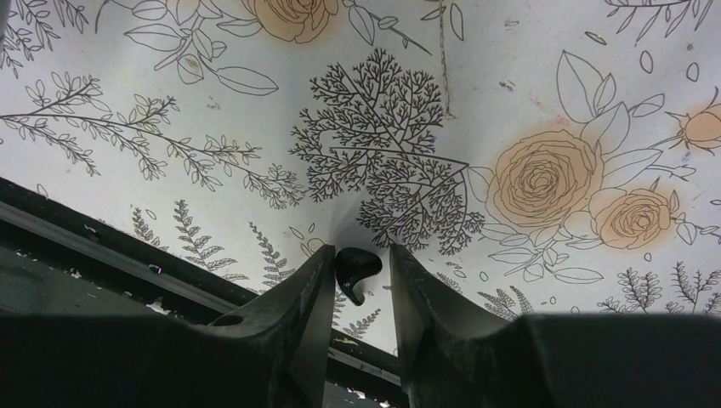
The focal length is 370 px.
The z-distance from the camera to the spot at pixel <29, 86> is 12.6 cm.
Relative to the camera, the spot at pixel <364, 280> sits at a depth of 16.0 cm.
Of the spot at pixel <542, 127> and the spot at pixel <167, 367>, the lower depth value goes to the spot at pixel <167, 367>.
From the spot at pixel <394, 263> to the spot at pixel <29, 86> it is 14.1 cm.
